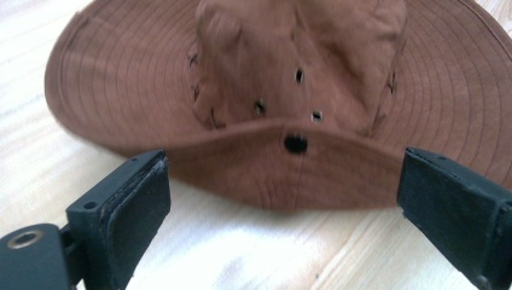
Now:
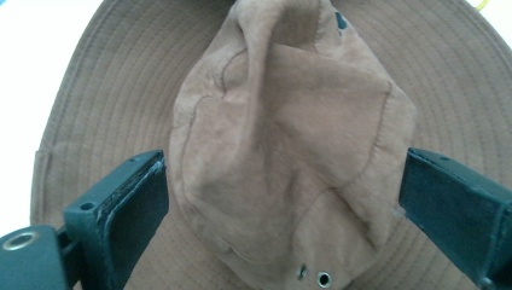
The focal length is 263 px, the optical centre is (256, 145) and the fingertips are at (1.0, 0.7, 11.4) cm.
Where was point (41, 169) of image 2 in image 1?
[77, 23]
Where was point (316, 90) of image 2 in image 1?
out of view
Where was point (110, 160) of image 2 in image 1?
[135, 46]
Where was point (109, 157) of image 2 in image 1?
[134, 44]
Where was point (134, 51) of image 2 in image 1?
out of view
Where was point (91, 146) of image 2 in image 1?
[122, 32]
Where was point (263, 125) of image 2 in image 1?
out of view
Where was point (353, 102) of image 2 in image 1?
out of view
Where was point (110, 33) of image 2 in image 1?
out of view
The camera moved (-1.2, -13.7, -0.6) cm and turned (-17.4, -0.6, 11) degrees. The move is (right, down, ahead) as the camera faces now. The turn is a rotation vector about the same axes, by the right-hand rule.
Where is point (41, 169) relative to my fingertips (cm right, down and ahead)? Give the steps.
Match in image 1: (77, 23)
Lens distortion: small
Corrected for the turn = (77, 23) rotated by (17.4, 0.6, -11) degrees = (14, -44)
Disparity in y = -44 − 169 = -213 px
Pixels from centre = -44 − 145 = -189 px
Depth = (focal length × move down − pixels from centre × move ahead) / disparity = (263 × (-13.7) − (-189) × (-0.6)) / (-213) = (-3603.1 − 113.4) / (-213) = -3716.5 / (-213) = 17.4 cm
Right of the camera ≈ -14.4 cm
Down from the camera ≈ 1.6 cm
From the fingertips = (right, down, depth) − fingertips = (-14.4, 1.6, 17.4) − (1.0, 0.7, 11.4) = (-15.4, 0.9, 6.0) cm
Between the fingers? no
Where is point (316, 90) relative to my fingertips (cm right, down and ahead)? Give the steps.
Match in image 1: out of view, so can't triangulate
Depth ≈ 14.5 cm
Right of the camera = (x − centre x) × depth / focal length = (316 − 256) × 14.5 / 263 = 3.3 cm
Down from the camera = (y − centre y) × depth / focal length = (90 − 145) × 14.5 / 263 = -3.0 cm
From the fingertips = (right, down, depth) − fingertips = (3.3, -3.0, 14.5) − (1.0, 0.7, 11.4) = (2.3, -3.7, 3.1) cm
Between the fingers? no
